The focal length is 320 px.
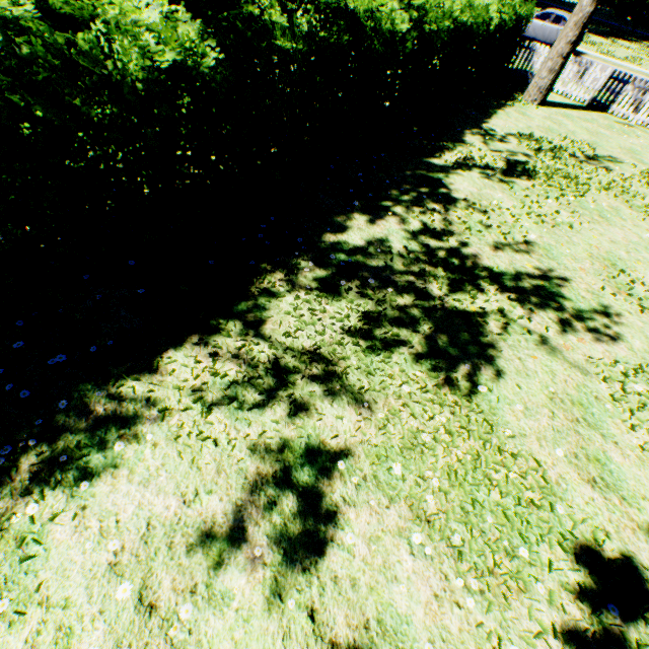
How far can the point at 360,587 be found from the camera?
8.81 feet

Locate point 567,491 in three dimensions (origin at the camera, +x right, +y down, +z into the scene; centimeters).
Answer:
(260, 178, 347)

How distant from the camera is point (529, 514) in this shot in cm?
322

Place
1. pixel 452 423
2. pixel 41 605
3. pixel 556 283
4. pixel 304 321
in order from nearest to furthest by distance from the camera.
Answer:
pixel 41 605, pixel 452 423, pixel 304 321, pixel 556 283

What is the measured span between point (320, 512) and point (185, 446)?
1424 millimetres

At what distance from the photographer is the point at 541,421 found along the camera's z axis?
3943 mm

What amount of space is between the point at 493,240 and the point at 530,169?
4117 millimetres

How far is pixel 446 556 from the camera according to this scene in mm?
2889

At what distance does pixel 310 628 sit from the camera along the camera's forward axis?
8.16 feet

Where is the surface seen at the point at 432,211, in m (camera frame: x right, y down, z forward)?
(2.16, -2.26, 6.49)

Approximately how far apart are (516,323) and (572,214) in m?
4.49

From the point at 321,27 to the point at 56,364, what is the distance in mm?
5733

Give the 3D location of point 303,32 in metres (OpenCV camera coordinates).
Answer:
(-0.32, -4.44, 4.95)

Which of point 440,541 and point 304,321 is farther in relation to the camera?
point 304,321

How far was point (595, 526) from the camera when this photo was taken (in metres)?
3.28

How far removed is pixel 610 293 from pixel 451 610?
5.85m

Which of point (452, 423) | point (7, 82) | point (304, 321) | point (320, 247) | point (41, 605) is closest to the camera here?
point (41, 605)

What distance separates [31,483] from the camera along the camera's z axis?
9.01 ft

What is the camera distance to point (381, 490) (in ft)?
10.4

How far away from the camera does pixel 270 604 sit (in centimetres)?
253

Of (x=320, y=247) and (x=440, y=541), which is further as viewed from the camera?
(x=320, y=247)

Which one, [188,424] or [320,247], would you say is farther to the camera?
[320,247]

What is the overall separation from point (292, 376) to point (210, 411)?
95 cm
